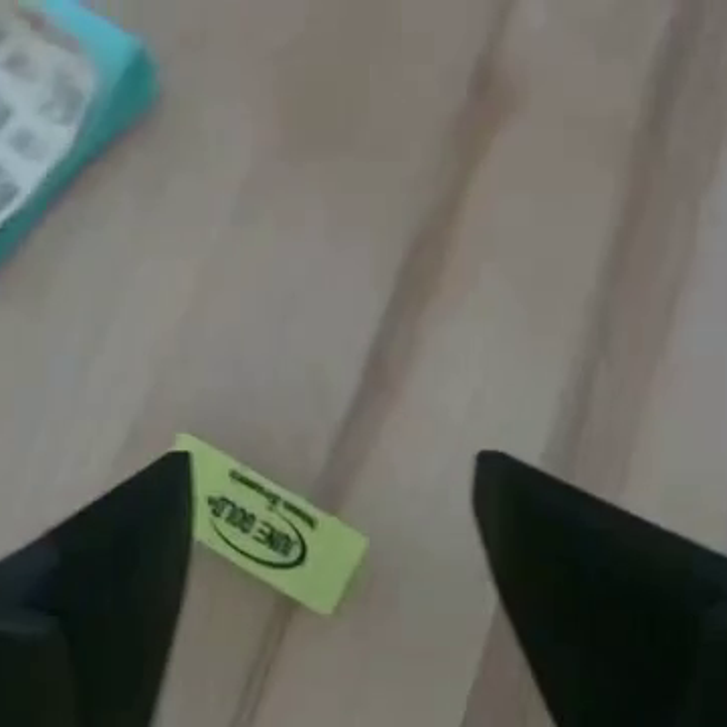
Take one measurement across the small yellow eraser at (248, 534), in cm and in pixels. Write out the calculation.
True size ≈ 2.0 cm
Edge pixels: (232, 562), (278, 486)
Size in pixels = √((278 − 232)² + (562 − 486)²) = 89 px
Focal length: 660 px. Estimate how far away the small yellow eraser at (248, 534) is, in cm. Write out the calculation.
Depth = focal length × true size ÷ size in pixels = 660 × 2.0 ÷ 89 = 14.8 cm
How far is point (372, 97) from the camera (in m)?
0.180
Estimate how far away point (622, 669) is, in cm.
6.9
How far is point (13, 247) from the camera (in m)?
0.167
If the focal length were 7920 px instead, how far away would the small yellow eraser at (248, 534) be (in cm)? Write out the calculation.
Depth = focal length × true size ÷ size in pixels = 7920 × 2.0 ÷ 89 = 178.0 cm
